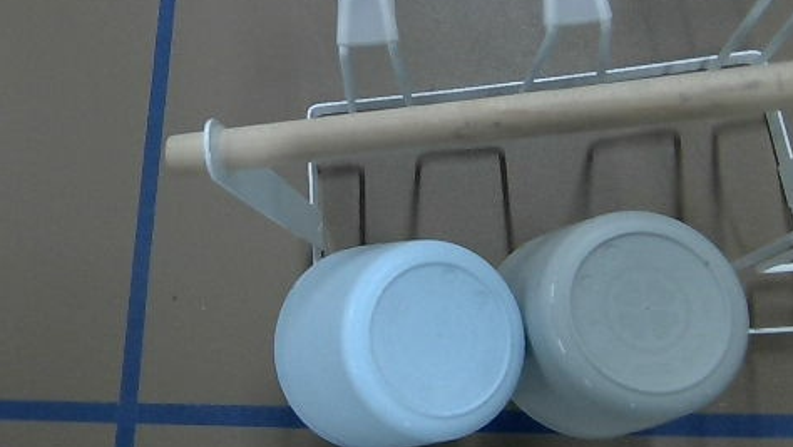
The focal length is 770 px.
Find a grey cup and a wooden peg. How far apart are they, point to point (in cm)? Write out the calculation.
Grey cup: at (629, 323), depth ≈ 21.3 cm
Wooden peg: at (529, 123), depth ≈ 21.9 cm
Difference in the image plane ≈ 6.1 cm
Depth difference = 21.9 − 21.3 = 0.6 cm
Distance = √(difference in the image plane² + depth difference²) = √(6.1² + 0.6²) = 6.1 cm
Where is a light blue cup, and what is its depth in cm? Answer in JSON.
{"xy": [399, 344], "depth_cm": 22.2}
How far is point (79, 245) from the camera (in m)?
0.42
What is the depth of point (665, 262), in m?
0.22
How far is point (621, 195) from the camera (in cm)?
37.6
